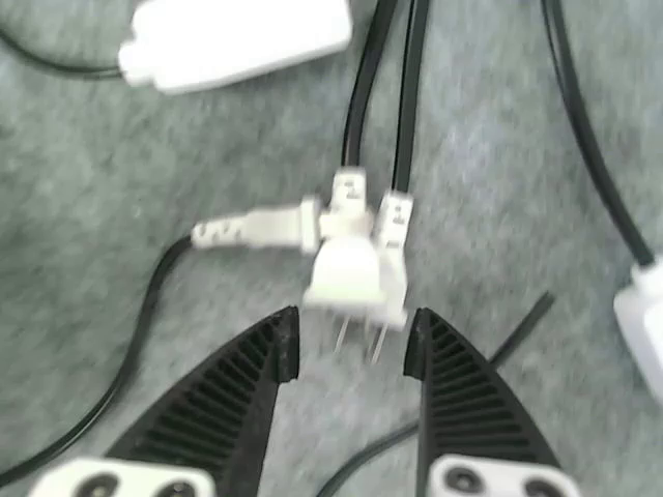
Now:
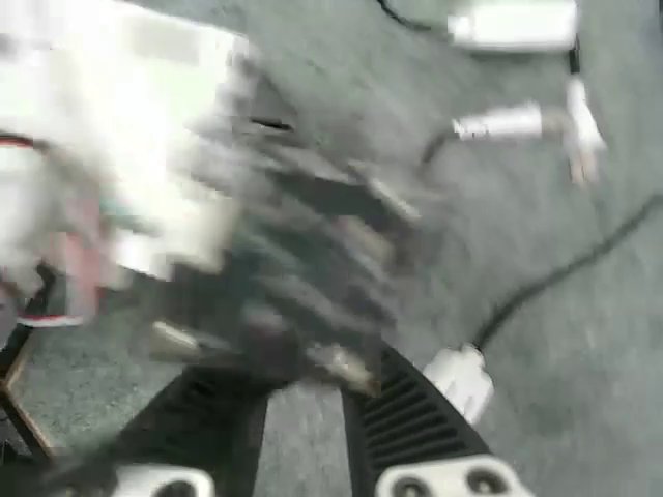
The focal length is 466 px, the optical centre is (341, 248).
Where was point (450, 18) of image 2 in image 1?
[129, 29]
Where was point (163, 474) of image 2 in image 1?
on the gripper
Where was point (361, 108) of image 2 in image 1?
[9, 218]
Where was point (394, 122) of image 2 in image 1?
[75, 231]
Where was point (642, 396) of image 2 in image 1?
out of view
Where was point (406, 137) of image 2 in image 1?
[103, 251]
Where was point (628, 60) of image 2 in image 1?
[480, 46]
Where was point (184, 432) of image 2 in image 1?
on the gripper
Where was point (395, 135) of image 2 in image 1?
[82, 251]
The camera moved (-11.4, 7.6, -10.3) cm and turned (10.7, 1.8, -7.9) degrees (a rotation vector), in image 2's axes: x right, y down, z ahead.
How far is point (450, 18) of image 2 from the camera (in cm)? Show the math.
In image 1: (129, 29)
Lens distortion: small
Without the rotation = (129, 29) rotated by (-10.7, -1.8, 7.9) degrees = (152, 100)
Parallax in x = 152 − 450 = -298 px
Pixels from centre = 152 − 341 = -189 px
Depth = (focal length × move right − pixels from centre × move ahead) / parallax = (466 × (-11.4) − (-189) × (-10.3)) / (-298) = (-5312.4 − 1946.7) / (-298) = -7259.1 / (-298) = 24.4 cm
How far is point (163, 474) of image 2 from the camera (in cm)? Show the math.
In image 1: it moves with the camera, so can't triangulate
Depth ≈ 7.2 cm
